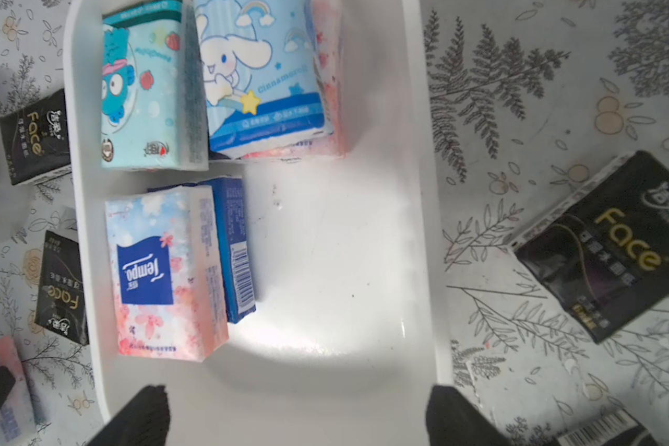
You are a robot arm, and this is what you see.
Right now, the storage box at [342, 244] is 10.8 centimetres from the gripper tips.
